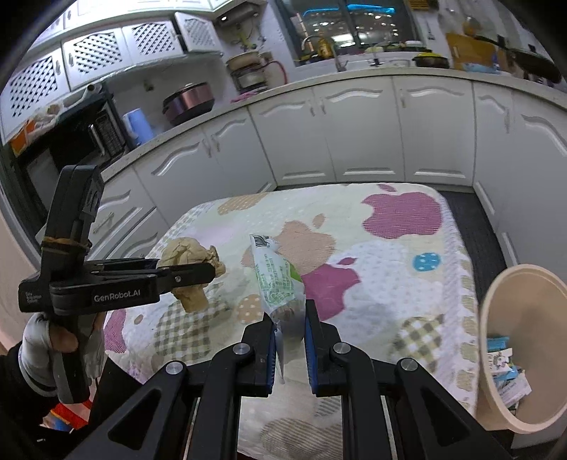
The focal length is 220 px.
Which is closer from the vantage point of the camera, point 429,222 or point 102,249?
point 429,222

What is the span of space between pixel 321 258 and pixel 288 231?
7.4 centimetres

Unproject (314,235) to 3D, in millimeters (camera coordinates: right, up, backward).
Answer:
(39, 20, -285)

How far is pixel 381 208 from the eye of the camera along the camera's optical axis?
0.918 feet

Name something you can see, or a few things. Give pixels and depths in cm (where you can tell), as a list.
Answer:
- quilted cloth [408, 283]: 19.1 cm
- green-and-white wrapper [278, 280]: 11.1 cm
- beige bin [496, 340]

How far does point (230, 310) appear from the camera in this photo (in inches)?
9.99

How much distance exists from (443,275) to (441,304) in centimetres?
3.2

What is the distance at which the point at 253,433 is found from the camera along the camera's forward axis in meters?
0.140

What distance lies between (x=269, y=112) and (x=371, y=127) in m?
0.618

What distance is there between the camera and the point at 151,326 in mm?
265

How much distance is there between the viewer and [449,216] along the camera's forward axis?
22.9 centimetres

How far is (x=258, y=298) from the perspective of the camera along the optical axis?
25.3 cm

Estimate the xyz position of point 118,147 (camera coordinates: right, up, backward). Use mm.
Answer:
(-748, 468, -697)

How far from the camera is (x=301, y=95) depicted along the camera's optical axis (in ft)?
3.333

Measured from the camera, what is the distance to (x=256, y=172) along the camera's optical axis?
4.415 feet

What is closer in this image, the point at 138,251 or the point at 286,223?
the point at 286,223

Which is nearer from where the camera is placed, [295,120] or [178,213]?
[178,213]

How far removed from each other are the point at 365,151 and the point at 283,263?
4.146 ft
